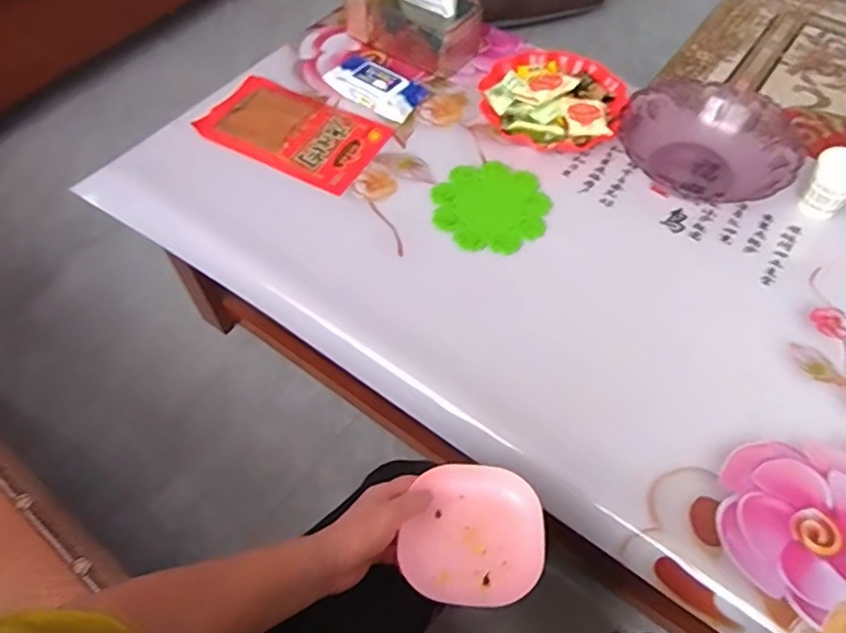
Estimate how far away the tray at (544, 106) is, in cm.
96.4
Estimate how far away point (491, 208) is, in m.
0.878
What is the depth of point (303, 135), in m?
0.943
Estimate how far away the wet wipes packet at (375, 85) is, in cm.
99.9
